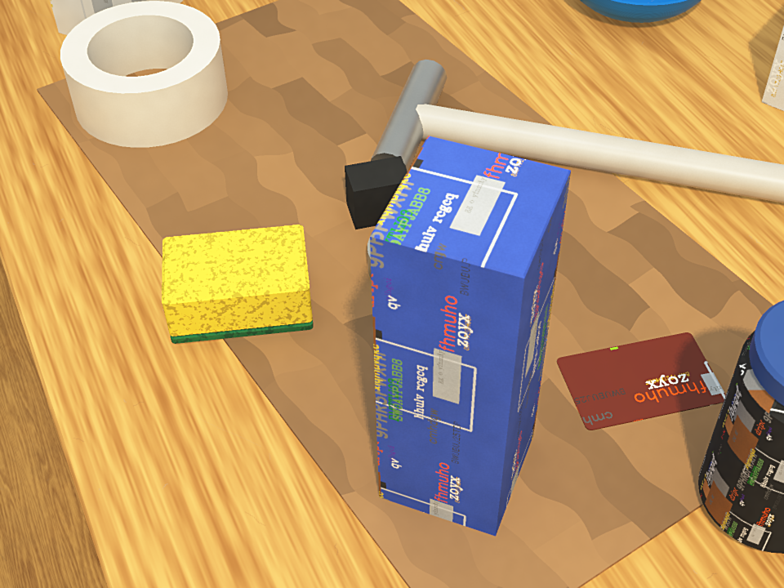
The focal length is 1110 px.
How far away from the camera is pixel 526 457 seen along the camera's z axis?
61.3 cm

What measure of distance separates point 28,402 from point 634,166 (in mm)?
1110

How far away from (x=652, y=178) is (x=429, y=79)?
6.93 inches

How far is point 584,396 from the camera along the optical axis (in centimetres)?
64.0

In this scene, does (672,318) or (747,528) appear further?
(672,318)

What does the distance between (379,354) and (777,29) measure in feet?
1.81

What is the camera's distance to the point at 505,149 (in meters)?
0.77

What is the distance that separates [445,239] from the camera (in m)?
0.45

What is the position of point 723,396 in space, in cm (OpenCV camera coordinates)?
(19.1, 5.9, 63.9)

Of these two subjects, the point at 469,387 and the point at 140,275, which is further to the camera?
the point at 140,275

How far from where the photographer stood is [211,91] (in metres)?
0.80

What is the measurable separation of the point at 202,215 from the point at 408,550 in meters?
0.29

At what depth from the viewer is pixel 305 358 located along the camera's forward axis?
66.2 centimetres

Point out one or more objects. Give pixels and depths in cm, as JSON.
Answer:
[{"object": "block", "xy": [371, 189], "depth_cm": 71.4}, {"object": "card", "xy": [640, 380], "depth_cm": 64.7}]

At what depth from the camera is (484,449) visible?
527mm

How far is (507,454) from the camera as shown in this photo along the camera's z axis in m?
0.53

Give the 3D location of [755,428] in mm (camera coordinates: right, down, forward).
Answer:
(168, 62, 513)

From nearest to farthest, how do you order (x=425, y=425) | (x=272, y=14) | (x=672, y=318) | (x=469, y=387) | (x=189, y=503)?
(x=469, y=387) → (x=425, y=425) → (x=189, y=503) → (x=672, y=318) → (x=272, y=14)
